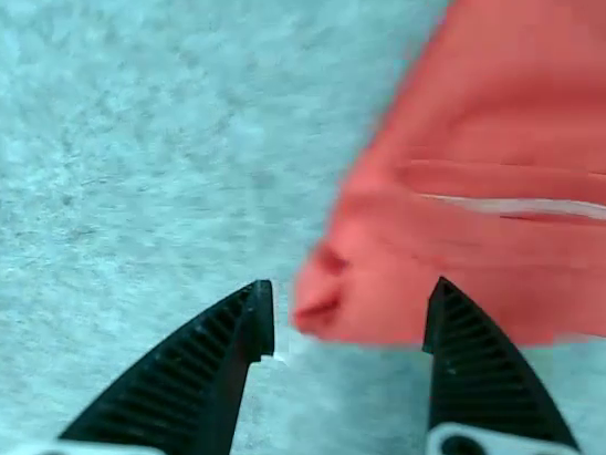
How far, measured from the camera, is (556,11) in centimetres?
17.7

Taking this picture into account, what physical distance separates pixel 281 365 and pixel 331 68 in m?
0.129

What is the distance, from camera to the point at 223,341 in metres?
0.110

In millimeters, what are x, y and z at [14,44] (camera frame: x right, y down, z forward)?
(-101, -64, 174)

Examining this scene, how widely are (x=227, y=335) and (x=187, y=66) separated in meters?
0.110

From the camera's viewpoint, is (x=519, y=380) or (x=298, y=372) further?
(x=298, y=372)

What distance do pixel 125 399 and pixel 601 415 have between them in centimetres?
23.6

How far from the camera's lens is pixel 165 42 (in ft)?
0.579

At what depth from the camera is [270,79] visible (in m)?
0.182

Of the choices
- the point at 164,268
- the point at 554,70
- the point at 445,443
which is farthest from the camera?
the point at 164,268

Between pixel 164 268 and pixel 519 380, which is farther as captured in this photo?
pixel 164 268

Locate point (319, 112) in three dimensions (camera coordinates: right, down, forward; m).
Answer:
(0.006, -0.043, 0.188)

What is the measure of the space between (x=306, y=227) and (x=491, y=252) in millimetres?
73

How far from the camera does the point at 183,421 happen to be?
0.085m

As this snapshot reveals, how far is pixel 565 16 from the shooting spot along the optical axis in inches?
6.98

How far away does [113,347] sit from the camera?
0.218 m

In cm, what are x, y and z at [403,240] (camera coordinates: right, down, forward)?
(4.0, 0.5, 20.3)

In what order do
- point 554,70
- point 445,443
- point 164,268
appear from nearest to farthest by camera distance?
point 445,443 < point 554,70 < point 164,268

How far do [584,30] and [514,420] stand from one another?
6.03 inches

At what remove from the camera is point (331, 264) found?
209 mm

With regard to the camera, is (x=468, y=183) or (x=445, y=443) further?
(x=468, y=183)

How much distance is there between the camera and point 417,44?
0.591ft

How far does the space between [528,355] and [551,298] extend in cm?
3.7
